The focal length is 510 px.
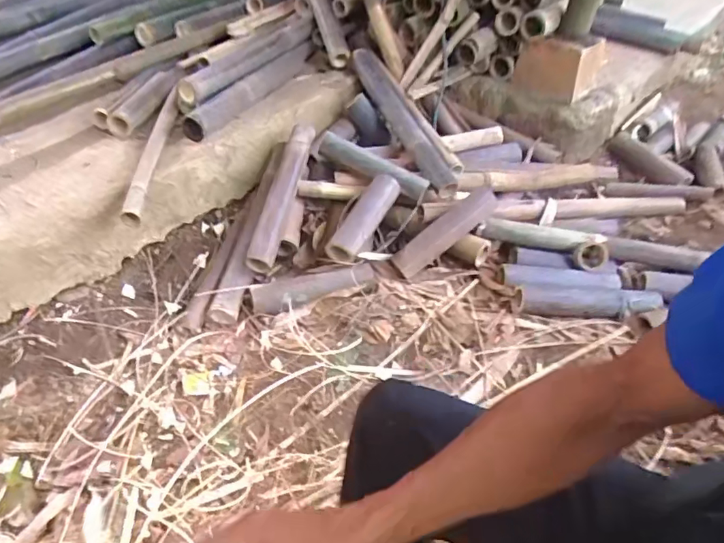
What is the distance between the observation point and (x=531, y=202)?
5.129 ft

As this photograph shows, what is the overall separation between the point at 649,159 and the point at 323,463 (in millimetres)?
1608

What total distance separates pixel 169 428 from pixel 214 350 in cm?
21.6

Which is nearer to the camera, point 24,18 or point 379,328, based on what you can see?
point 379,328

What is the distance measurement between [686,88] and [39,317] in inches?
105.55

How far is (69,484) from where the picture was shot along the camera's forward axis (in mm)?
955

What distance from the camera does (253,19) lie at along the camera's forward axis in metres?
1.944

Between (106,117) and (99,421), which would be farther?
(106,117)

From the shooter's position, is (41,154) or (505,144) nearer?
(41,154)

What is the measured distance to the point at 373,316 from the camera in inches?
51.22

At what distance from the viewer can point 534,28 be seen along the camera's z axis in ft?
5.798

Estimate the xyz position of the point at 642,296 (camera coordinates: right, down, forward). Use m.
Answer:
(0.698, 0.064, 1.299)

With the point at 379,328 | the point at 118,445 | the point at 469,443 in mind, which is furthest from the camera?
the point at 379,328

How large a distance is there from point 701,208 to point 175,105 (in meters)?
1.683

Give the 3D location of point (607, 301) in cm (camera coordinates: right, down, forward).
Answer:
(61.9, 7.6, 131.3)

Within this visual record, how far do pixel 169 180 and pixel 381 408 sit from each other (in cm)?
102.0

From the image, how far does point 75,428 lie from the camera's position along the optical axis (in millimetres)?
1047

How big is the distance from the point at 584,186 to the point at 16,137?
66.49 inches

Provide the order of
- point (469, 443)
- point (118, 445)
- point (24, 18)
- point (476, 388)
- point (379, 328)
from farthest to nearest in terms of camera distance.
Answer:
point (24, 18), point (379, 328), point (476, 388), point (118, 445), point (469, 443)

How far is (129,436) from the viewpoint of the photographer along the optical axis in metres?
1.035

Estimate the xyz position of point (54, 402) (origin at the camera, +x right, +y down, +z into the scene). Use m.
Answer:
(-0.656, 0.280, 1.077)

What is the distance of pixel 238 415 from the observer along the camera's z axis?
1.079m

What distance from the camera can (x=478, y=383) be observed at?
1148 mm
